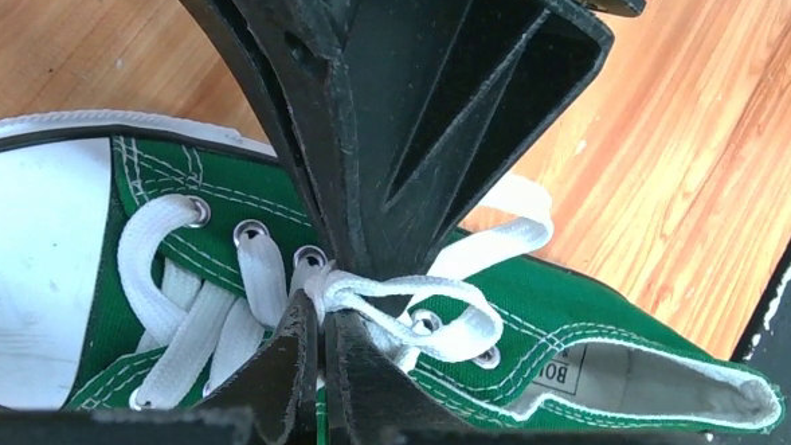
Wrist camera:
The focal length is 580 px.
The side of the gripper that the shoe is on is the left.
